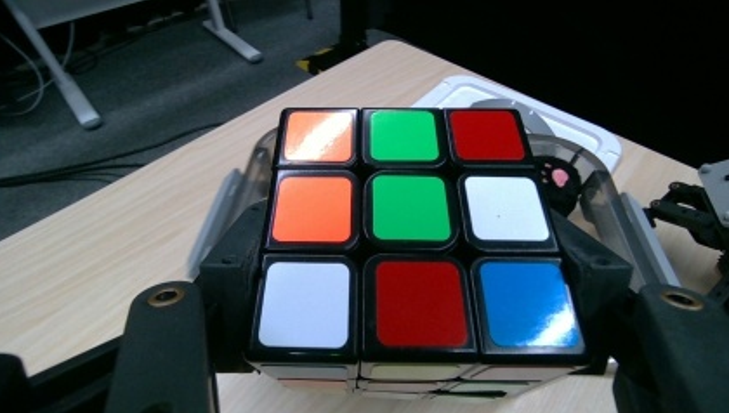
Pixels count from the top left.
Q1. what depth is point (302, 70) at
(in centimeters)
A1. The depth is 176.3 centimeters.

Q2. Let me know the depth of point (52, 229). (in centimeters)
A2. It's 37.4 centimeters away.

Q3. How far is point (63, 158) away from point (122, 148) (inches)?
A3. It comes to 7.8 inches.

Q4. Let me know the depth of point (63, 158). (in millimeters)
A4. Looks like 1353 millimeters.

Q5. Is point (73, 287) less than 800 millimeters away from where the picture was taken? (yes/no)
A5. yes

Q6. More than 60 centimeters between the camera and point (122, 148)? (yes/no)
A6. yes

